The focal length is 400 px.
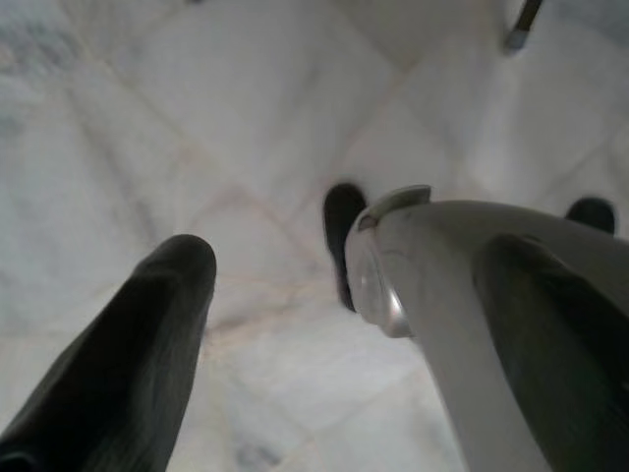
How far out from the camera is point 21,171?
0.606 m

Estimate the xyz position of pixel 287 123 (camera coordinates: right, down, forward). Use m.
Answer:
(-0.044, -0.159, 0.577)

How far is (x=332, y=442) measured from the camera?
628mm

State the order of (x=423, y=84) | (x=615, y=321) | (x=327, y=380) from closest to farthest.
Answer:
(x=615, y=321), (x=423, y=84), (x=327, y=380)

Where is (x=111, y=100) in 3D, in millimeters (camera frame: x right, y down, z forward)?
(-303, -195, 584)

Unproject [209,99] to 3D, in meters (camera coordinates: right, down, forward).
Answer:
(-0.156, -0.193, 0.577)

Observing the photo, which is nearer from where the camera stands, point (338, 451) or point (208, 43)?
point (208, 43)

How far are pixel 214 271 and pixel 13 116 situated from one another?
67.8cm

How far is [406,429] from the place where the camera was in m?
0.622

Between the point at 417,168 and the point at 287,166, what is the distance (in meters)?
0.187

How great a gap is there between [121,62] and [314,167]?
31.7 centimetres

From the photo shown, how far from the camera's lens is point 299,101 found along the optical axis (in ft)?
1.879

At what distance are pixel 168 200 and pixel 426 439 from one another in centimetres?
54.1

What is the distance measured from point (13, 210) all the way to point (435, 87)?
2.170 feet

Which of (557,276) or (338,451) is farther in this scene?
(338,451)

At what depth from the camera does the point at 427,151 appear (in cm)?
57.4

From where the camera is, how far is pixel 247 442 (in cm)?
63.4

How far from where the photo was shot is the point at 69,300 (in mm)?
628

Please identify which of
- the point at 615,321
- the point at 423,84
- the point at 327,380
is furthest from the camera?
the point at 327,380

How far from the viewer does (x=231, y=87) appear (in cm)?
57.4

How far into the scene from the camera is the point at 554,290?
0.074 metres

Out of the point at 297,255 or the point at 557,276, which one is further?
the point at 297,255

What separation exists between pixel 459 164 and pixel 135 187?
1.571 ft
